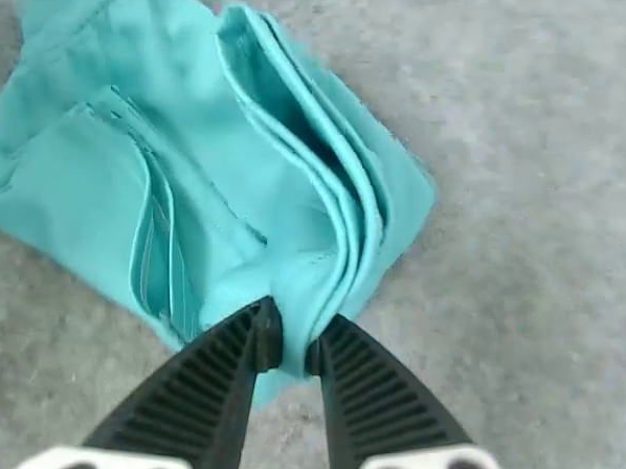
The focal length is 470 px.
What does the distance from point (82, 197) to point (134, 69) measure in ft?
0.187

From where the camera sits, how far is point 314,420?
250 millimetres

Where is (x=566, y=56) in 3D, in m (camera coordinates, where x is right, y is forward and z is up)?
(0.133, 0.246, 0.094)

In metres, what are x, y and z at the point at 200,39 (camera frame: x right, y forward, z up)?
(-0.046, 0.196, 0.080)

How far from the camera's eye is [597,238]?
0.262 meters

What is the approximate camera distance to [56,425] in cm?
23.3

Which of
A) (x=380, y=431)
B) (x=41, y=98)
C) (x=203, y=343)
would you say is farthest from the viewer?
(x=41, y=98)

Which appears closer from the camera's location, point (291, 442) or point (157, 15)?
point (157, 15)

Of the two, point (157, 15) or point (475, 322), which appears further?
point (475, 322)

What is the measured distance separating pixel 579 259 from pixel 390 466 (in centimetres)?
23.4

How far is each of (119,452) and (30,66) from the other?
174mm

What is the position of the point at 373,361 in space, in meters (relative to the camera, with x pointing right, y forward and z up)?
(0.013, 0.104, -0.028)

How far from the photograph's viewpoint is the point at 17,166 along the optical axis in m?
0.193

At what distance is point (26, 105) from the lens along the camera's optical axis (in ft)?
0.631

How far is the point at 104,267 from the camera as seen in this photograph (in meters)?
0.204

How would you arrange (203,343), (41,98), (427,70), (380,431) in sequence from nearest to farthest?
(380,431) < (203,343) < (41,98) < (427,70)

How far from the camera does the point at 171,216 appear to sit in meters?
0.205

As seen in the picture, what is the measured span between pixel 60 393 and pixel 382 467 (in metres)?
0.211

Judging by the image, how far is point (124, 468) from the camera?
71 mm

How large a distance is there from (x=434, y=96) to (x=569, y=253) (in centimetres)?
11.6

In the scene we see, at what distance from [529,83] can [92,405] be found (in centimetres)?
27.5

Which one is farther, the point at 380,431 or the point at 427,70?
the point at 427,70

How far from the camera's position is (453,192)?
247 millimetres
